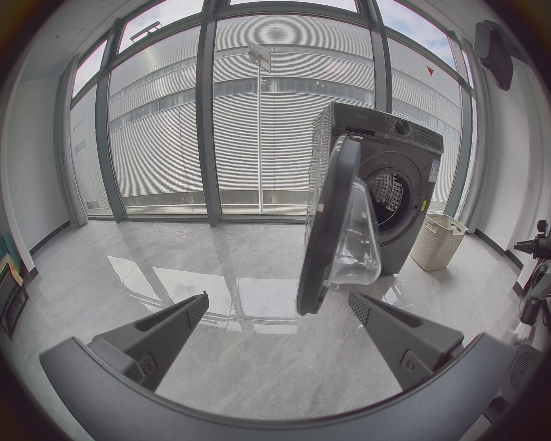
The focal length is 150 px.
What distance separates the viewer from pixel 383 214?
706 mm

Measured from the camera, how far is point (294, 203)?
4.561 feet

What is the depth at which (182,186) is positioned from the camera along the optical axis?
1.317 metres

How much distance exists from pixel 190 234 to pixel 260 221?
0.640 metres

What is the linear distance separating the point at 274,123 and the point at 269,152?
0.808 feet

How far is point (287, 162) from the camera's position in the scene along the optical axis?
1226mm

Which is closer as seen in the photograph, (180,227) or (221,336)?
(221,336)

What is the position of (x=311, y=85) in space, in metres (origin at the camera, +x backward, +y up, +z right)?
(-0.918, 1.072, 0.293)

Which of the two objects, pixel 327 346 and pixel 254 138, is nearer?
pixel 327 346

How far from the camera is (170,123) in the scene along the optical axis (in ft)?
3.393

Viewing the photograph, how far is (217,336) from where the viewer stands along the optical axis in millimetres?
491

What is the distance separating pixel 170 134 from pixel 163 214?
865 mm

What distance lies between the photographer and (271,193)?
53.28 inches

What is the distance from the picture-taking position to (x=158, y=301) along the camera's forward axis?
0.593 meters

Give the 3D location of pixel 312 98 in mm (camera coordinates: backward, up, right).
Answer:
(-968, 978, 301)

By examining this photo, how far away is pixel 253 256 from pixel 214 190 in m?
0.704

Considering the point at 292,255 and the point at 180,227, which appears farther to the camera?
the point at 180,227

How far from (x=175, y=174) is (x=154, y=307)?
1.190m

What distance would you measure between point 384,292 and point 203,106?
1723 mm

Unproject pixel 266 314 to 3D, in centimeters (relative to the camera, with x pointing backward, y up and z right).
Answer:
(-59.9, -42.3, -3.7)

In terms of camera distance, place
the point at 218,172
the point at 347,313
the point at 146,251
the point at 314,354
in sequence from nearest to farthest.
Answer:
the point at 314,354 → the point at 347,313 → the point at 146,251 → the point at 218,172

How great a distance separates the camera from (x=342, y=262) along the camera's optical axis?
0.247m

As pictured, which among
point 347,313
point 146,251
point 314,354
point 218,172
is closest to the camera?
point 314,354
